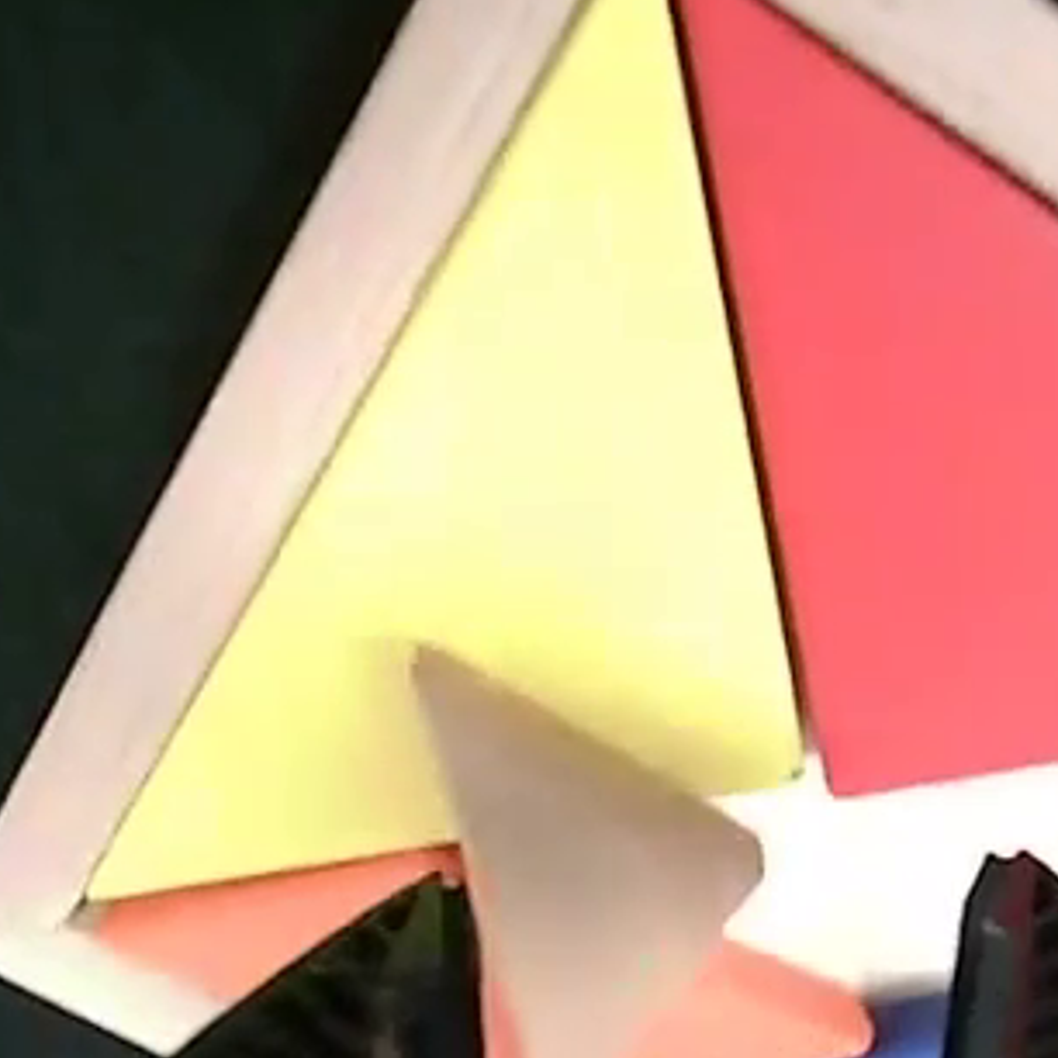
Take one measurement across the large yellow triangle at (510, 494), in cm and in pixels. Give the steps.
True span ≈ 4.3 cm
Opposite edges: (357, 408), (788, 651)
Span in pixels = √((788 − 357)² + (651 − 408)²) = 495 px
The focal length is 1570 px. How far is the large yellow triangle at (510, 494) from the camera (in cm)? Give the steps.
Depth = focal length × true span ÷ span in pixels = 1570 × 4.3 ÷ 495 = 13.6 cm
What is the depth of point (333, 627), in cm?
14.0
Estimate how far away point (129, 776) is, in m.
0.148
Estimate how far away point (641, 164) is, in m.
0.120
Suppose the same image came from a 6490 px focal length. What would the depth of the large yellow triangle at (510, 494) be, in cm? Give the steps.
Depth = focal length × true span ÷ span in pixels = 6490 × 4.3 ÷ 495 = 56.4 cm
